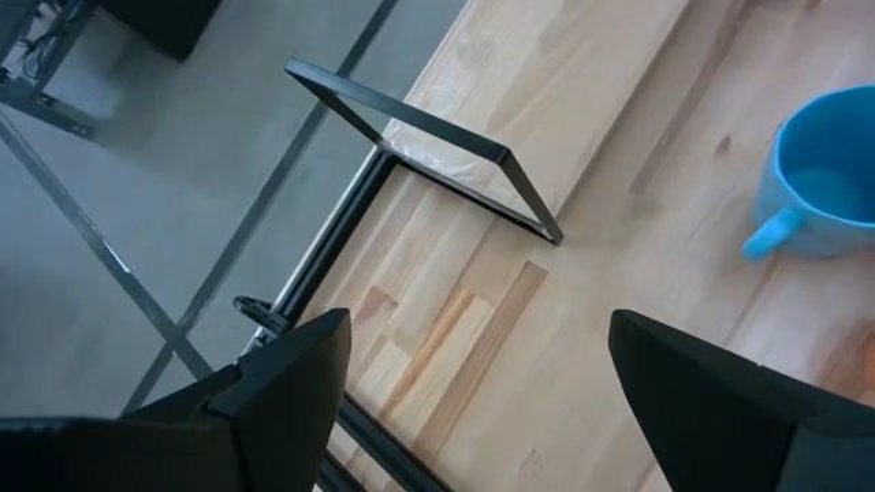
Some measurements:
Relative to the jaws, the side-to-side position of the handle is 18.7 centimetres right.
Looking through the wrist camera, the vertical separation between the gripper's forward line and the light blue mug is 2.2 centimetres up.
To line up with the light blue mug, the gripper must shift right.
The fingertips would come level with the handle after a forward move of 15.3 centimetres.
